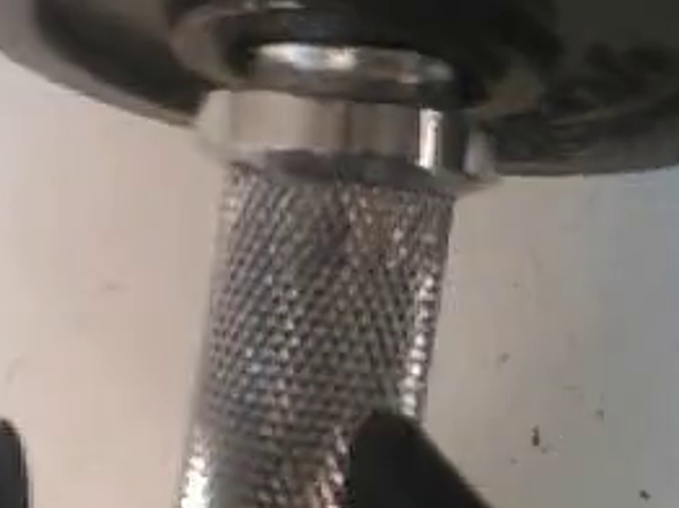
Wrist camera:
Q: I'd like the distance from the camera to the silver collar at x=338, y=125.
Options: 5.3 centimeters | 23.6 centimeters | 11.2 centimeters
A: 11.2 centimeters
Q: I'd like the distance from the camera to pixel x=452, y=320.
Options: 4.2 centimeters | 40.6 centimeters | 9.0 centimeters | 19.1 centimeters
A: 19.1 centimeters
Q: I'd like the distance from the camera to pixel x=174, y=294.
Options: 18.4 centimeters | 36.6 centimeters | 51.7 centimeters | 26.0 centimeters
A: 18.4 centimeters
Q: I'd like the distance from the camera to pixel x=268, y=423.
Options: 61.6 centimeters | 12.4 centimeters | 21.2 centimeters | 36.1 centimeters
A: 12.4 centimeters
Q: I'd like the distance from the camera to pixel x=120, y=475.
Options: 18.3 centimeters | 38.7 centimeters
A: 18.3 centimeters
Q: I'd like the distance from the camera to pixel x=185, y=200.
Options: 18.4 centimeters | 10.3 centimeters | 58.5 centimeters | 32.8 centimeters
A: 18.4 centimeters
